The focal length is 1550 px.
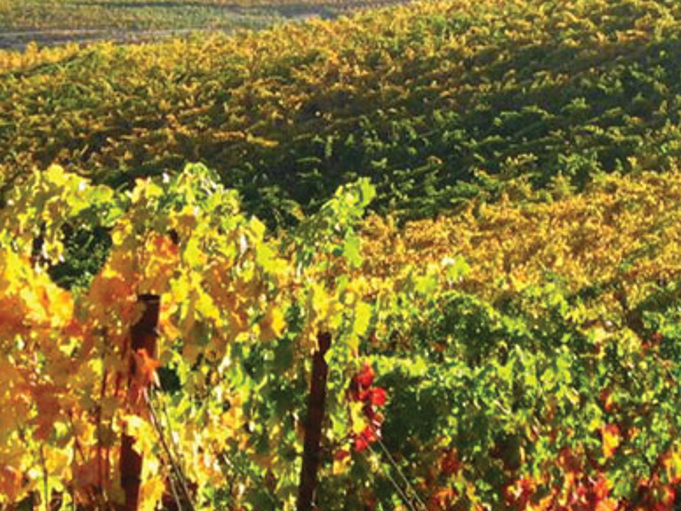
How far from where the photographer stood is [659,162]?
3363 centimetres

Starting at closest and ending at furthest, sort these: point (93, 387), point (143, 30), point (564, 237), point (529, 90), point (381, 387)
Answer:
point (93, 387), point (381, 387), point (564, 237), point (529, 90), point (143, 30)

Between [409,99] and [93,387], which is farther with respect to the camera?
[409,99]

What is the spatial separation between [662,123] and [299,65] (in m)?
13.5

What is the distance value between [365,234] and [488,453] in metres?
19.5

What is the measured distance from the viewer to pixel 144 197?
7348 millimetres

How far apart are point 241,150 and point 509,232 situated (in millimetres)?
12139

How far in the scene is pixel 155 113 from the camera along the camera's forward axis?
4403 centimetres

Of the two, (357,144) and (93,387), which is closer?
(93,387)

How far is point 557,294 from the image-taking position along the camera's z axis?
15.4m

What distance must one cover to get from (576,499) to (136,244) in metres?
7.12

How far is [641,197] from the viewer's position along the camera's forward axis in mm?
30202

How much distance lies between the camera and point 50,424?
25.8 ft

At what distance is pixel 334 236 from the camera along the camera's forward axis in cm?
874

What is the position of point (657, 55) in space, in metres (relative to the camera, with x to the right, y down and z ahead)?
(8.40, -5.31, 41.14)

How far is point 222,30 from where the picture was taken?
73.3 metres

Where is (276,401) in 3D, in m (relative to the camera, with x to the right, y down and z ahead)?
(-0.45, 1.02, 10.95)

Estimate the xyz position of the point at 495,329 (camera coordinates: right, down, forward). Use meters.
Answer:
(1.50, 0.71, 15.11)

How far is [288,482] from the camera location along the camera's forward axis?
37.0ft

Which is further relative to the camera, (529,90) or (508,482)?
(529,90)

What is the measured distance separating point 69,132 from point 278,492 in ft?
108

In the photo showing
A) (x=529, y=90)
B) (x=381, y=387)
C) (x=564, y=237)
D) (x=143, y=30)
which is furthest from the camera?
(x=143, y=30)

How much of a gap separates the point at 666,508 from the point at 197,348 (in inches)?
291
